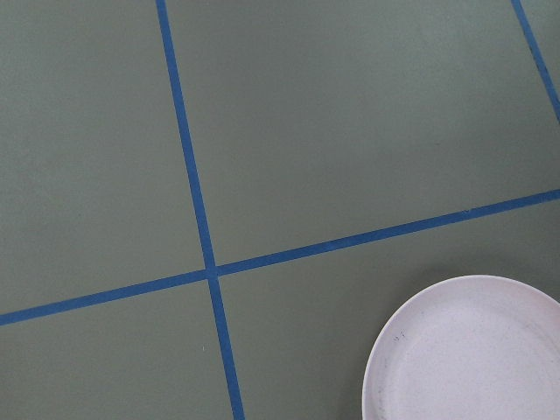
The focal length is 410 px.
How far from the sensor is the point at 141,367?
380 millimetres

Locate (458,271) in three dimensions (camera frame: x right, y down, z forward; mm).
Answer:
(179, 59, 407)

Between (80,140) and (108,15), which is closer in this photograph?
(80,140)

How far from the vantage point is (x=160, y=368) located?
0.38m

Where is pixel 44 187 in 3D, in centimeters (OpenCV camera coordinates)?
(-24.0, -2.5, 41.3)

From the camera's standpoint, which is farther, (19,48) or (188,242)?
(19,48)

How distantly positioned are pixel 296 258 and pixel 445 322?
0.16m

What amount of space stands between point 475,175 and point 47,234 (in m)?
0.44

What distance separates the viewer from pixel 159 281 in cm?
39.6

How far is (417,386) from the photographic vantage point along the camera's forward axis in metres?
0.38

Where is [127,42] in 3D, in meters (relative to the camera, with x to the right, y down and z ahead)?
(-0.169, -0.188, 0.448)

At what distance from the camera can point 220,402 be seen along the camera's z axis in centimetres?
37.5

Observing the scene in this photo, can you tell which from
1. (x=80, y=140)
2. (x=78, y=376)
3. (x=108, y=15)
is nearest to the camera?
(x=78, y=376)

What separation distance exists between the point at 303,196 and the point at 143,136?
0.584 ft

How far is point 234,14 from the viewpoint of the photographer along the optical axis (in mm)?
459

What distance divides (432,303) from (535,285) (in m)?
0.11

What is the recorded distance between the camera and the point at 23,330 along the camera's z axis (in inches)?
15.11

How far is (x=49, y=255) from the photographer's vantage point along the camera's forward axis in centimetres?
39.9

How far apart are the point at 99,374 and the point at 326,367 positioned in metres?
0.21

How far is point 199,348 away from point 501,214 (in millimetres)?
331

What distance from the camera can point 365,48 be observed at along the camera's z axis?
0.45 m

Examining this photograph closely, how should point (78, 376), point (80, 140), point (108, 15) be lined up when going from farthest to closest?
point (108, 15)
point (80, 140)
point (78, 376)

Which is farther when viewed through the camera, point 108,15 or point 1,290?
point 108,15
